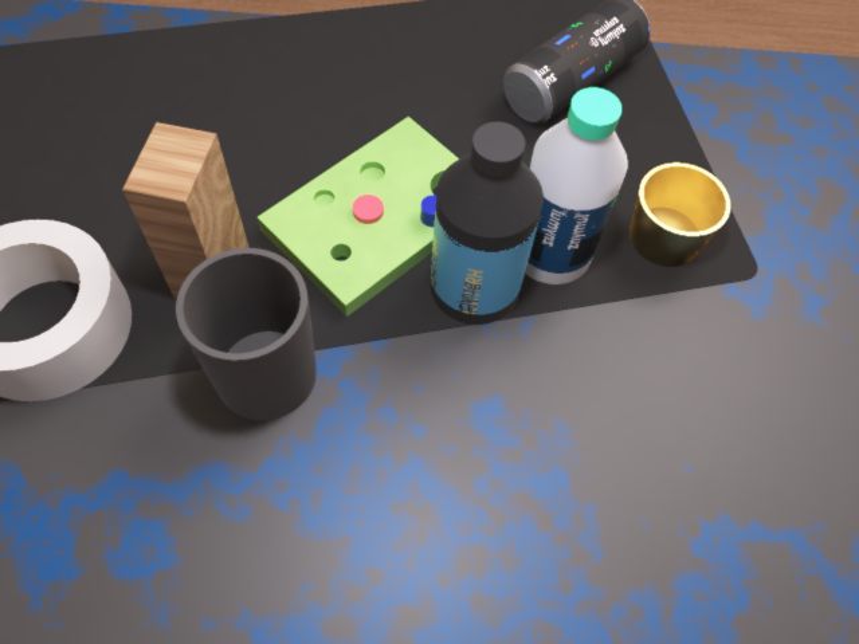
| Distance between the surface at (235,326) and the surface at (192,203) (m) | 0.10 metres |
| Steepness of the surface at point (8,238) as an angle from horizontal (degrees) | 1° |
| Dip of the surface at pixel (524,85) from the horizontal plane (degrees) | 90° |
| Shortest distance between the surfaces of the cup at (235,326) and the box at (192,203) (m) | 0.02 metres |
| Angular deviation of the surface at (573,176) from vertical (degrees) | 30° |
